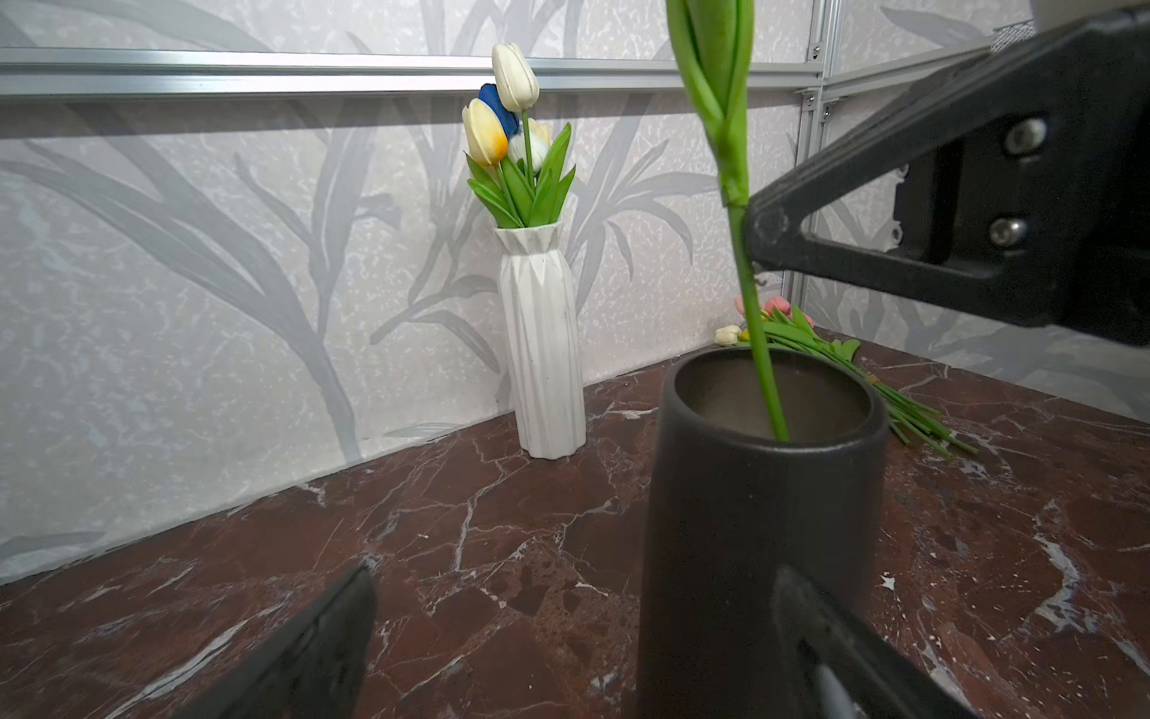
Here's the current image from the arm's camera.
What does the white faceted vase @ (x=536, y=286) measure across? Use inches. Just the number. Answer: 2.8
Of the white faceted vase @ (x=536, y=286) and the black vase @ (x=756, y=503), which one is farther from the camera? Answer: white faceted vase
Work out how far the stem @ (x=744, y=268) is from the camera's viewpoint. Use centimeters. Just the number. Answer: 12.8
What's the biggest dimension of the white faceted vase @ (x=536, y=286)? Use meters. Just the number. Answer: 0.237
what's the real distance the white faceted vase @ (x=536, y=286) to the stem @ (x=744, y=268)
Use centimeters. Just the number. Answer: 28.0
